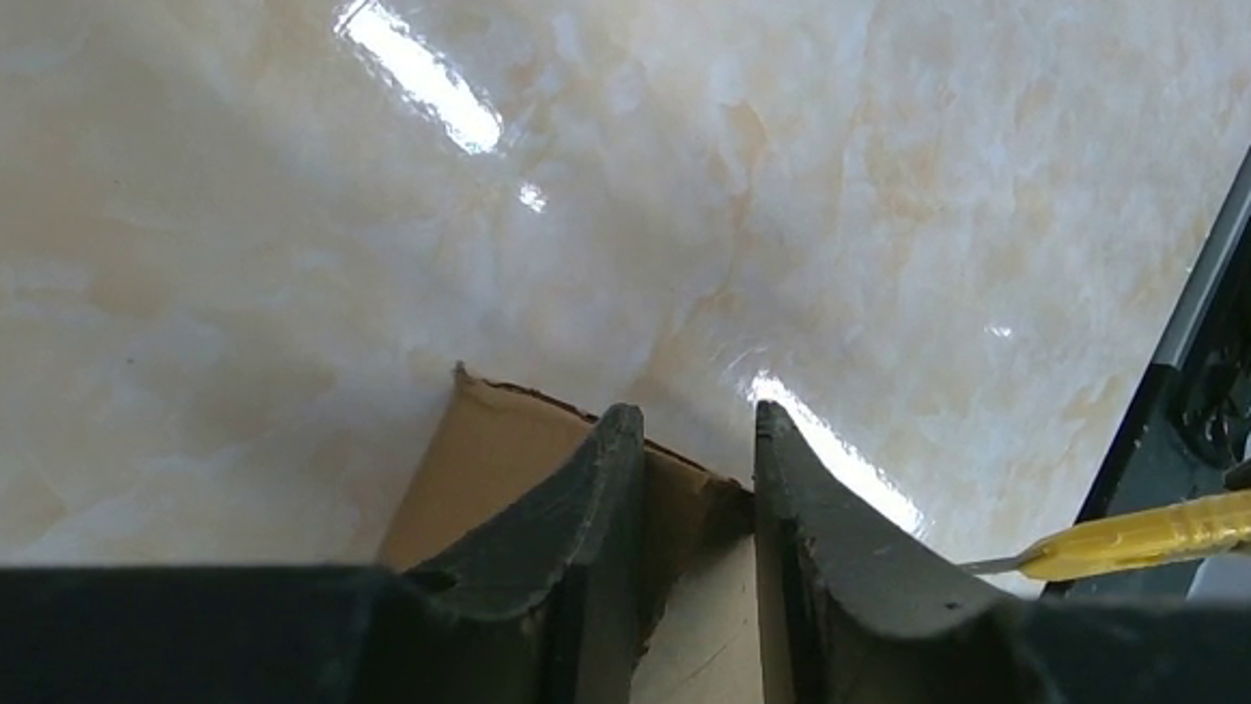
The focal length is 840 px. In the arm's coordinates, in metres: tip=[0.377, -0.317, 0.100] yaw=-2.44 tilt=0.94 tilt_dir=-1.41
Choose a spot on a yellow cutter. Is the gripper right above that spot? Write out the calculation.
Yellow cutter: pixel (1196, 528)
Spot straight below the gripper: (506, 362)
Gap right in the image ≈ 0.084 m
Gap up in the image ≈ -0.023 m
Image right, in the arm's axes = (cos(yaw), sin(yaw)) = (cos(-2.44), sin(-2.44)) = (-0.764, -0.645)
Image up, in the arm's axes = (-sin(yaw), cos(yaw)) = (0.645, -0.764)
Move = gap right × image right + gap up × image up = 0.084 × (-0.764, -0.645) + (-0.023) × (0.645, -0.764) = (-0.079, -0.037) m
Target = tip + move = (0.377, -0.317) + (-0.079, -0.037) = (0.298, -0.354) m
Distance to move = √((-0.079)² + (-0.037)²) = 0.087 m
Lined up (within 0.02 m)? 0.087 ≥ 0.02, so no
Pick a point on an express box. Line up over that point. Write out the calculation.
Express box: pixel (507, 472)
Spot straight below the gripper: (506, 362)
Gap right in the image ≈ -0.011 m
Gap up in the image ≈ -0.021 m
Image right, in the arm's axes = (cos(yaw), sin(yaw)) = (cos(-2.44), sin(-2.44)) = (-0.764, -0.645)
Image up, in the arm's axes = (-sin(yaw), cos(yaw)) = (0.645, -0.764)
Move = gap right × image right + gap up × image up = -0.011 × (-0.764, -0.645) + (-0.021) × (0.645, -0.764) = (-0.005, 0.023) m
Target = tip + move = (0.377, -0.317) + (-0.005, 0.023) = (0.372, -0.294) m
Distance to move = √((-0.005)² + 0.023²) = 0.024 m
Lined up to begin with (within 0.02 m)? 0.024 ≥ 0.02, so no
